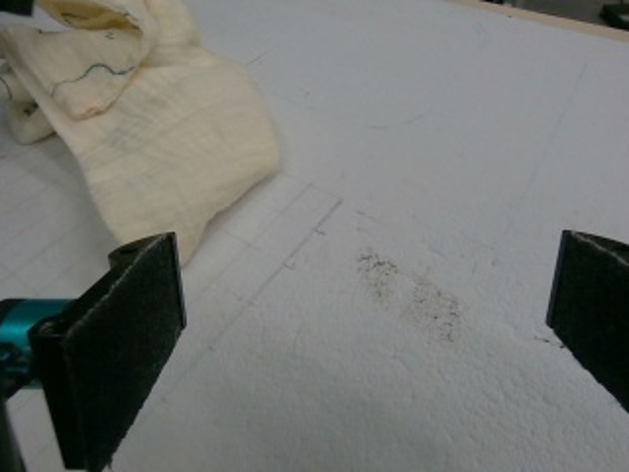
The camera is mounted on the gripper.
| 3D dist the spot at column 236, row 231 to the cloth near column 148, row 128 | 2.8 in |
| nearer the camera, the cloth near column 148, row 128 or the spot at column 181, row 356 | the spot at column 181, row 356 |
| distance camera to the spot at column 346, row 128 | 10.0 in |
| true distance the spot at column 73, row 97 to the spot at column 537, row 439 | 10.3 in |
